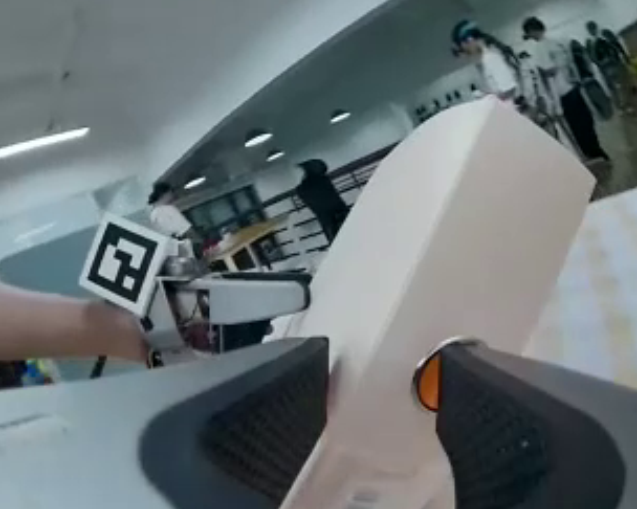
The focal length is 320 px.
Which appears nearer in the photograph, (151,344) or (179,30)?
(151,344)

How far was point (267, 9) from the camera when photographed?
2557 millimetres

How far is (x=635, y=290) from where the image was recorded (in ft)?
0.770

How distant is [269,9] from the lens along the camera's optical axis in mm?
2548

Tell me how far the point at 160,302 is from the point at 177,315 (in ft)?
0.054

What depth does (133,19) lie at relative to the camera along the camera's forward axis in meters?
2.899

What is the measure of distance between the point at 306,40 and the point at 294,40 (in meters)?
0.154

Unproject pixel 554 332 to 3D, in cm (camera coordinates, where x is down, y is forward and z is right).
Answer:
(9.0, 27.3, 23.5)

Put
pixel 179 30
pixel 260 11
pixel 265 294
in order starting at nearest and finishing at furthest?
pixel 265 294
pixel 260 11
pixel 179 30

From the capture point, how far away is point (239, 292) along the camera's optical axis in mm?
249

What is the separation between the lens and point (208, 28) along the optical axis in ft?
10.037

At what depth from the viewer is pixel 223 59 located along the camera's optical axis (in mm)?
3158

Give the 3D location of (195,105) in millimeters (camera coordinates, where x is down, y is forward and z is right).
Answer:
(-1827, 3762, -1637)

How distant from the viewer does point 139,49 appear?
3496 mm

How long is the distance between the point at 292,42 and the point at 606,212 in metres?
3.015

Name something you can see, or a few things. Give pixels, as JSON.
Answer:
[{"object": "beige box", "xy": [462, 202]}]

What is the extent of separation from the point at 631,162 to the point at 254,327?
324.4cm

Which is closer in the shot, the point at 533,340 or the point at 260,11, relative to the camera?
the point at 533,340
